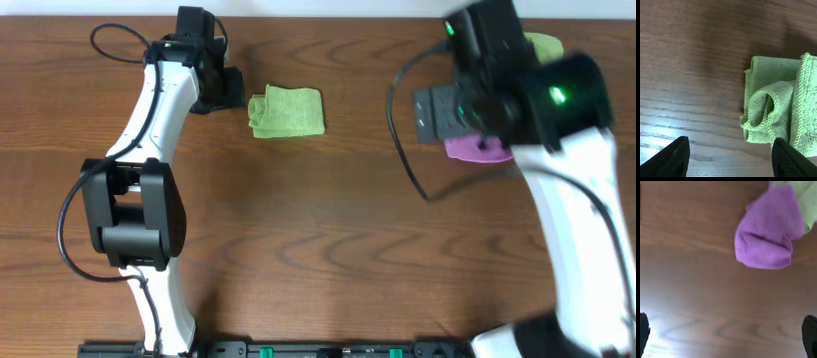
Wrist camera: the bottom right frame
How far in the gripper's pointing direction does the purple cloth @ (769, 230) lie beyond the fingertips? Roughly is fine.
33 centimeters
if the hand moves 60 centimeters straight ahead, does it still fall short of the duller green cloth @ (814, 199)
no
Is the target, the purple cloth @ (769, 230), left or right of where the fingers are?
right
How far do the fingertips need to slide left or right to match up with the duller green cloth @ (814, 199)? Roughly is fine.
right: 23 centimeters
